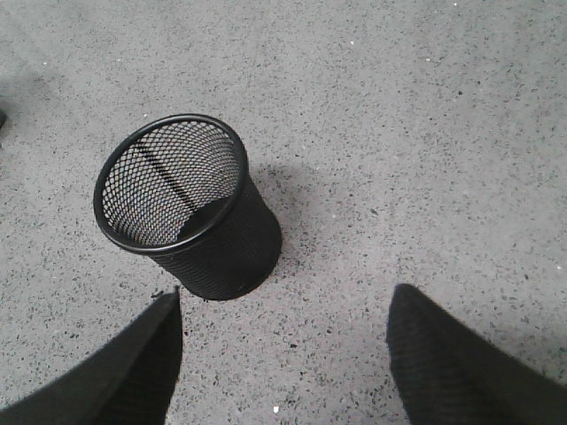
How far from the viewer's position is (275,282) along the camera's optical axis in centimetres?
29.6

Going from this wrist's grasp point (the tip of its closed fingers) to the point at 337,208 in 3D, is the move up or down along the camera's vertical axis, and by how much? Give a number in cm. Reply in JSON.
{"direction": "up", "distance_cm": 2.8}

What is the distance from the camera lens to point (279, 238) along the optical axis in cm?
30.7

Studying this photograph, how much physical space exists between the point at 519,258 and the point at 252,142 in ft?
0.70

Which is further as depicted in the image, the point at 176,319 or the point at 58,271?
the point at 58,271

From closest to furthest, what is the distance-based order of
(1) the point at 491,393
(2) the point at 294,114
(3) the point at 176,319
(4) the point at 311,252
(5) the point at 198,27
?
(1) the point at 491,393 < (3) the point at 176,319 < (4) the point at 311,252 < (2) the point at 294,114 < (5) the point at 198,27

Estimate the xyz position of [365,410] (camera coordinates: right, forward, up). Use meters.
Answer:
(0.044, 0.246, -0.116)

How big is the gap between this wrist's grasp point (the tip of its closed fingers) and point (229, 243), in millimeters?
128

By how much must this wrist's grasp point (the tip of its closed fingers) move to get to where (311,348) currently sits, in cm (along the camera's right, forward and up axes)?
(1.4, 15.2, -5.8)

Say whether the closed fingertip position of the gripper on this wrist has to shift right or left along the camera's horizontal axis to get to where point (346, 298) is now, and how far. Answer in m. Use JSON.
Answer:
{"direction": "right", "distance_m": 0.038}

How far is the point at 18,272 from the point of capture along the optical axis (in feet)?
1.15

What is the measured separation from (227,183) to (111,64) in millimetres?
240

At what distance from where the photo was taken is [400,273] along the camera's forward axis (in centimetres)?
27.9

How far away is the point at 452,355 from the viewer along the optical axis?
0.08 meters

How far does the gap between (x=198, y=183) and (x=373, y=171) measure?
5.04 inches

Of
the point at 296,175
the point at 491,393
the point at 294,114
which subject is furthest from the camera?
the point at 294,114

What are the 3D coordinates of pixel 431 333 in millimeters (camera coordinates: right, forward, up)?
(29, 87, -26)

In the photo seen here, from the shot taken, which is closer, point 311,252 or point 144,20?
point 311,252

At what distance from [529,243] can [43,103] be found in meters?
0.46

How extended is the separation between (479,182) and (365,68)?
0.468ft

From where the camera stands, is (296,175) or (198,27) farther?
(198,27)

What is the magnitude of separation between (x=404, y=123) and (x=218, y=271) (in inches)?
7.25

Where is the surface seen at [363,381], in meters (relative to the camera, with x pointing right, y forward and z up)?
(0.045, 0.253, -0.103)

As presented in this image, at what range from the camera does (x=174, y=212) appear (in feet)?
1.03

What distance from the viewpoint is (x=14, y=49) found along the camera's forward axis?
1.688ft

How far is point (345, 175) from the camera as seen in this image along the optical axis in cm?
32.5

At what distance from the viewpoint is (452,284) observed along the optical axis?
268mm
